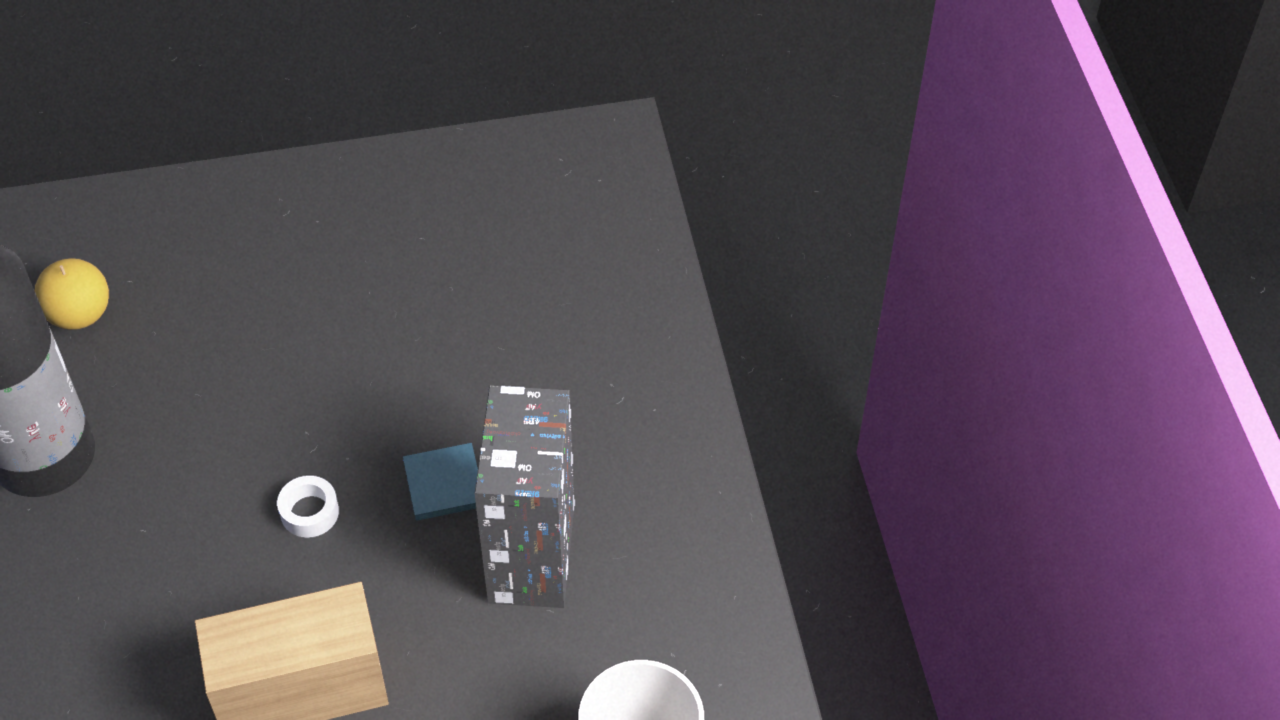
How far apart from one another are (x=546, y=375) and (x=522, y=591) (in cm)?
23.0

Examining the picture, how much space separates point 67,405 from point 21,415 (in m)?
0.049

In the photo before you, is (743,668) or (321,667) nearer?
(321,667)

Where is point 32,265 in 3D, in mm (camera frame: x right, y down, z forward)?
(-554, -86, 1772)

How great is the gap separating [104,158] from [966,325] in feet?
4.719

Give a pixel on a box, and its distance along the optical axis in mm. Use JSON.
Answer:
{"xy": [526, 495], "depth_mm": 1431}

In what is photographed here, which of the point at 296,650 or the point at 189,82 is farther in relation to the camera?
the point at 189,82

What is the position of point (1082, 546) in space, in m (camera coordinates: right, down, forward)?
(0.387, 0.163, 1.699)

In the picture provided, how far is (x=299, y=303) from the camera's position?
5.735 feet

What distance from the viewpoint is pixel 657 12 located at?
9.866ft

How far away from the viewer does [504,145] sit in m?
1.859

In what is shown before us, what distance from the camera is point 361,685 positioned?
1.482 m

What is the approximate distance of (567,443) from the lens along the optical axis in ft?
4.919

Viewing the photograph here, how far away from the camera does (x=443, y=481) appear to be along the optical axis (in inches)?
64.10

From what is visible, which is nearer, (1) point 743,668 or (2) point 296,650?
(2) point 296,650

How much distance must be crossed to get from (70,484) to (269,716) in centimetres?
29.9

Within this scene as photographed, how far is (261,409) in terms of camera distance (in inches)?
66.18

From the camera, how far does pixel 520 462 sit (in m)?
1.448
